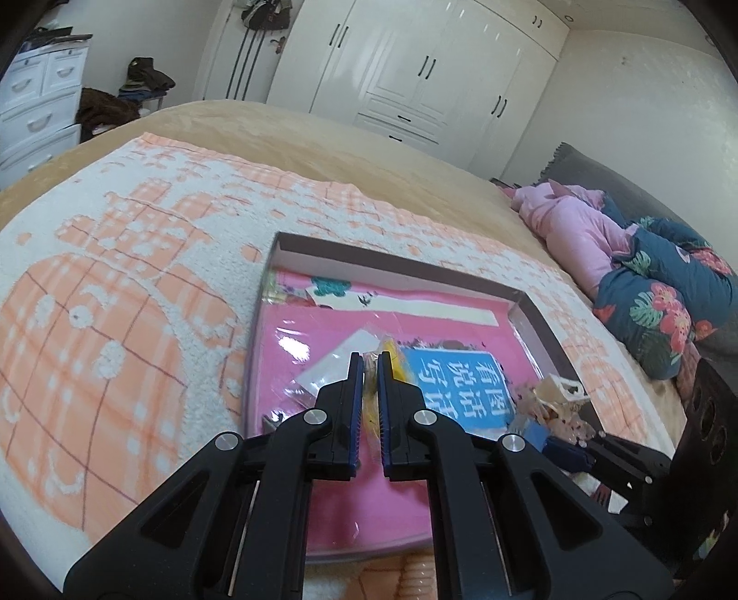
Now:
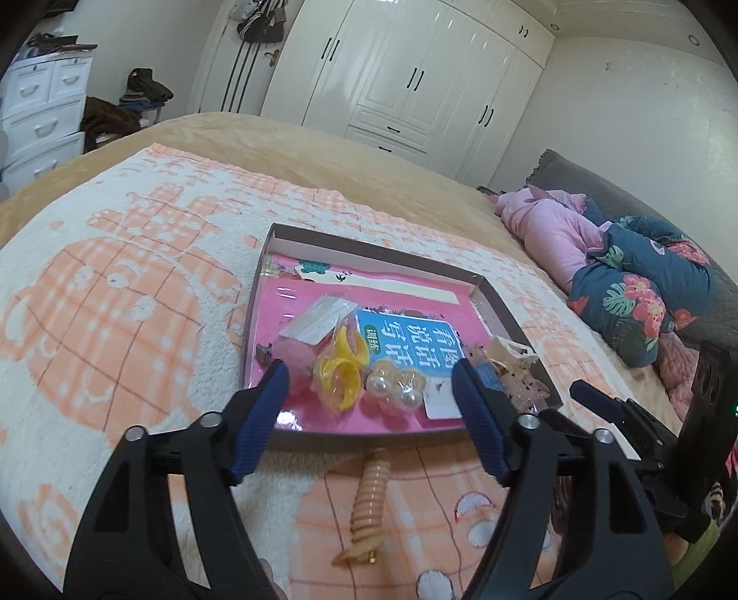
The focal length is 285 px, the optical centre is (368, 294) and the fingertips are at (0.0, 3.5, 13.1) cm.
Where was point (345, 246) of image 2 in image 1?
[368, 259]
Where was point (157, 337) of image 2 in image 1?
[129, 404]
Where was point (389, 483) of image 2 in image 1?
[435, 582]
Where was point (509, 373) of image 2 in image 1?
[559, 418]
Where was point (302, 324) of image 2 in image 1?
[319, 373]
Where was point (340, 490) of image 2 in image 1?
[377, 592]
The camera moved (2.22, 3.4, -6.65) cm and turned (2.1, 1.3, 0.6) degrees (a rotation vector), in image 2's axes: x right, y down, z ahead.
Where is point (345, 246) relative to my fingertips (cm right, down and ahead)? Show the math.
In image 1: (368, 259)
Lens distortion: small
With the camera's turn undone = (368, 259) rotated by (-2.1, -1.3, -0.6) degrees = (361, 270)
Parallax in y = 270 - 246 = 24 px
Pixels from centre = 270 - 294 = -24 px
Depth = (focal length × move down - pixels from centre × move ahead) / parallax = (285 × 3.4 - (-24) × (-6.65)) / 24 = (969 - 159.6) / 24 = 809.4 / 24 = 33.7 cm
Right of the camera = (x - centre x) × depth / focal length = (345 - 368) × 33.7 / 285 = -2.7 cm
Down from the camera = (y - centre y) × depth / focal length = (246 - 294) × 33.7 / 285 = -5.7 cm
Offset = (right, down, depth) - fingertips = (-2.7, -5.7, 33.7) - (0.0, 3.5, 13.1) = (-2.7, -9.2, 20.6) cm
Between the fingers? no
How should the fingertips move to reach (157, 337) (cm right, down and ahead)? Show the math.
In image 1: (129, 404)
Lens distortion: too large to triangulate
Depth ≈ 16.9 cm
Right of the camera ≈ -15.8 cm
Down from the camera ≈ 3.3 cm
Offset = (right, down, depth) - fingertips = (-15.8, 3.3, 16.9) - (0.0, 3.5, 13.1) = (-15.8, -0.2, 3.8) cm
Between the fingers? no
